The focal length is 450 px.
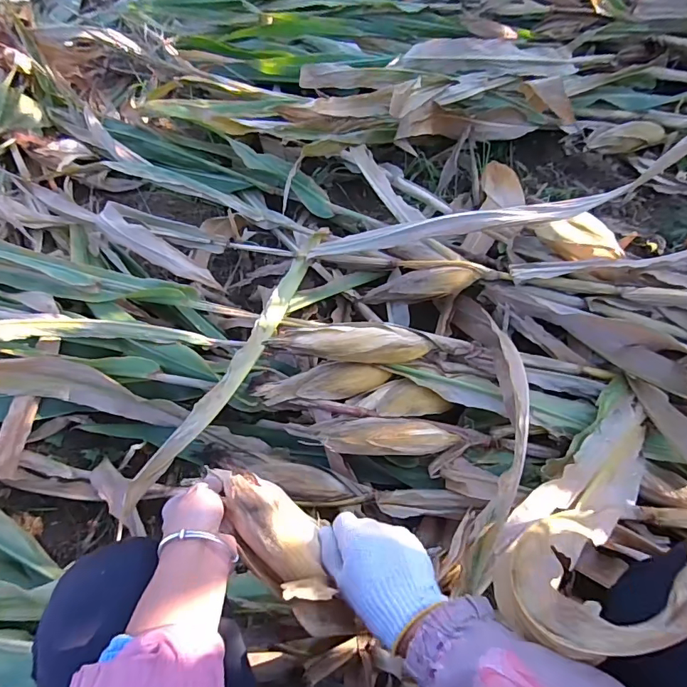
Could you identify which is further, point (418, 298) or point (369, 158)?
point (369, 158)

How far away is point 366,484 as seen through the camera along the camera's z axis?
76.0cm

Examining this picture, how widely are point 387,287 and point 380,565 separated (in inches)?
23.27

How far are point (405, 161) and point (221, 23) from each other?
2.610 ft

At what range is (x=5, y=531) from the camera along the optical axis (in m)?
0.695

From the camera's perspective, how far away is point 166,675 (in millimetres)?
293

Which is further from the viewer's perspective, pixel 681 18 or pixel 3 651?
pixel 681 18

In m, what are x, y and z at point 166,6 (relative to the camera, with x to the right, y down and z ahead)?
(-0.562, -1.069, 1.446)

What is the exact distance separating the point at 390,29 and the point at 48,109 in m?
1.006

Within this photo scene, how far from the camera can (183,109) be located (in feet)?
3.714

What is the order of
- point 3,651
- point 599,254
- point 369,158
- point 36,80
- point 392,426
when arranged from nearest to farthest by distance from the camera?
point 3,651
point 392,426
point 599,254
point 369,158
point 36,80

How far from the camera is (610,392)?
0.731 m

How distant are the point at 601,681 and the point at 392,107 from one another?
94.9 centimetres

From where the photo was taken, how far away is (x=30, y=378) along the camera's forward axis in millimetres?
770

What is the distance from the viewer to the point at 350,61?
3.990 feet

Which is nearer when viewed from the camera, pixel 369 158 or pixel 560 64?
pixel 369 158

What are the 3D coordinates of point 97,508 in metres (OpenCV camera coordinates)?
(-0.437, 0.293, 0.818)

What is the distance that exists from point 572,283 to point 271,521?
0.674 meters

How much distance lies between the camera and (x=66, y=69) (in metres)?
1.332

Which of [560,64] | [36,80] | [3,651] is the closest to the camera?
[3,651]

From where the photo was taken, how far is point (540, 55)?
1.153m

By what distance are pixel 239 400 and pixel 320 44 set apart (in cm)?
112.4

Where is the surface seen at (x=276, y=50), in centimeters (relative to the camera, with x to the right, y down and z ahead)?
(-19.2, -83.8, 130.2)
